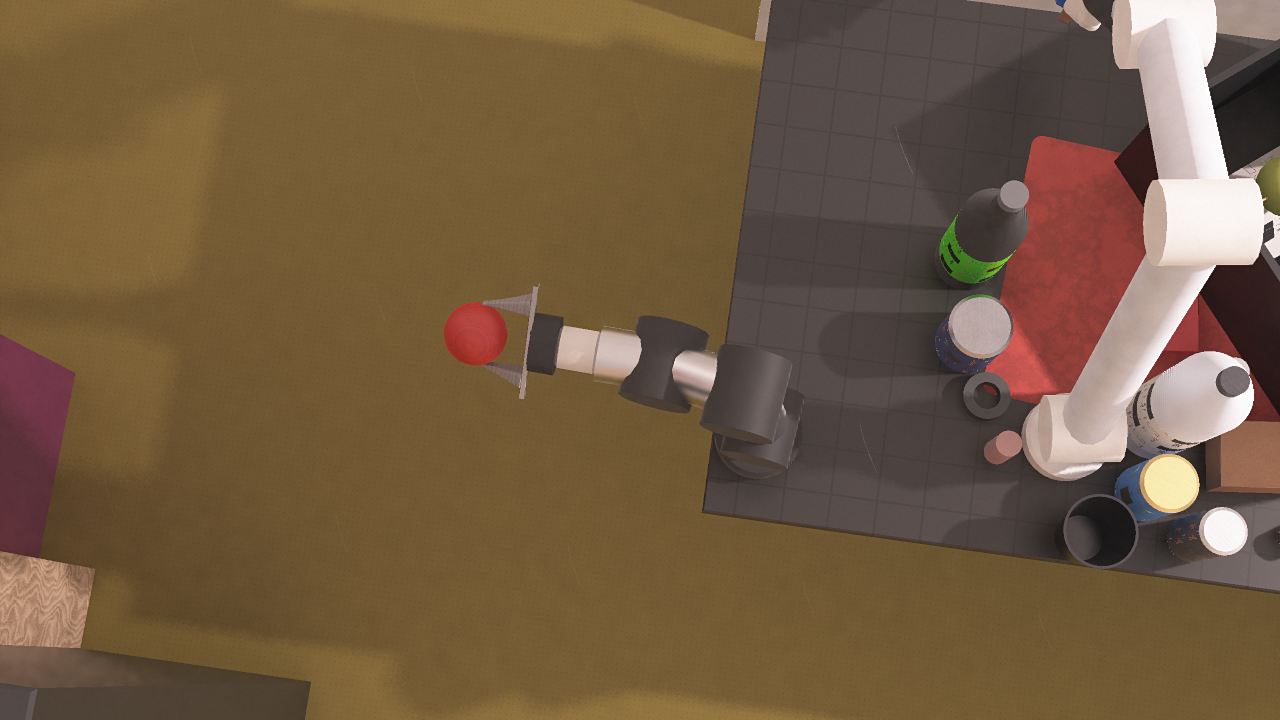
(1) Which is closer: the cup seen at (1097,532), point (1182,255)?
Solution: point (1182,255)
(2) Tell me the distance from the camera to the can seen at (1207,535).
Solution: about 1.99 meters
(3) Guess how far point (675,398) is from the lens.
Solution: about 1.88 meters
(4) Check: the bottle seen at (1188,405) nearer than 3 meters to camera? Write 1 for yes and 0 for no.
Solution: 1
(5) Looking at this photo, what's the depth of point (1237,446)?
Solution: about 2.08 meters
(6) Is point (854,569) less than 2 meters out from the lens? Write 1 for yes and 0 for no.
Solution: 0
